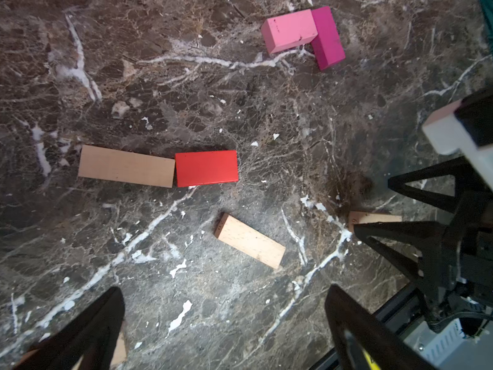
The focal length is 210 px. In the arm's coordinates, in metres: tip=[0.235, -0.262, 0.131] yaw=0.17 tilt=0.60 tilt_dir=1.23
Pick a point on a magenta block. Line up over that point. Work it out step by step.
Magenta block: at (328, 38)
Where the gripper would land: (184, 239)
Gap right in the picture ≈ 0.163 m
Gap up in the picture ≈ 0.211 m
Picture right, in the arm's axes = (cos(yaw), sin(yaw)) = (cos(0.17), sin(0.17)) = (0.986, 0.169)
Picture up, in the arm's axes = (-sin(yaw), cos(yaw)) = (-0.169, 0.986)
Move = gap right × picture right + gap up × picture up = 0.163 × (0.986, 0.169) + 0.211 × (-0.169, 0.986) = (0.125, 0.236) m
Goal = tip + move = (0.235, -0.262) + (0.125, 0.236) = (0.360, -0.026) m
Length of the move = √(0.125² + 0.236²) = 0.267 m
Lined up to begin with (within 0.02 m)? 0.267 ≥ 0.02, so no
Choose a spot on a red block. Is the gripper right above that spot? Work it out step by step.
Red block: at (206, 168)
Where the gripper would land: (184, 239)
Gap right in the picture ≈ 0.017 m
Gap up in the picture ≈ 0.065 m
Picture right, in the arm's axes = (cos(yaw), sin(yaw)) = (cos(0.17), sin(0.17)) = (0.986, 0.169)
Picture up, in the arm's axes = (-sin(yaw), cos(yaw)) = (-0.169, 0.986)
Move = gap right × picture right + gap up × picture up = 0.017 × (0.986, 0.169) + 0.065 × (-0.169, 0.986) = (0.006, 0.067) m
Goal = tip + move = (0.235, -0.262) + (0.006, 0.067) = (0.241, -0.195) m
Length of the move = √(0.006² + 0.067²) = 0.067 m
Lined up (within 0.02 m)? 0.067 ≥ 0.02, so no
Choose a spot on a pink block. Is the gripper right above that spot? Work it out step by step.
Pink block: at (288, 30)
Where the gripper would land: (184, 239)
Gap right in the picture ≈ 0.108 m
Gap up in the picture ≈ 0.209 m
Picture right, in the arm's axes = (cos(yaw), sin(yaw)) = (cos(0.17), sin(0.17)) = (0.986, 0.169)
Picture up, in the arm's axes = (-sin(yaw), cos(yaw)) = (-0.169, 0.986)
Move = gap right × picture right + gap up × picture up = 0.108 × (0.986, 0.169) + 0.209 × (-0.169, 0.986) = (0.071, 0.224) m
Goal = tip + move = (0.235, -0.262) + (0.071, 0.224) = (0.306, -0.038) m
Length of the move = √(0.071² + 0.224²) = 0.235 m
Lined up (within 0.02 m)? 0.235 ≥ 0.02, so no
